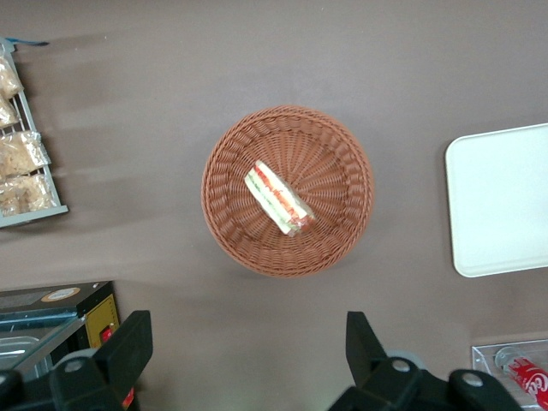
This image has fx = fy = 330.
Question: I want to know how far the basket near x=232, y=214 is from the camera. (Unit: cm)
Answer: Around 61.3 cm

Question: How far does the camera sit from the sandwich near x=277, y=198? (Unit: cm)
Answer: Around 52.4 cm

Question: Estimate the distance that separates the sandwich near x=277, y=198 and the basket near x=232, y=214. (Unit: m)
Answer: Around 0.125 m

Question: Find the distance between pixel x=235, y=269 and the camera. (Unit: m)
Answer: Around 0.645 m

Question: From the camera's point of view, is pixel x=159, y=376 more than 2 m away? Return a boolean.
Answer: False

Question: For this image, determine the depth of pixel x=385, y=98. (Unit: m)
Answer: Around 0.589 m

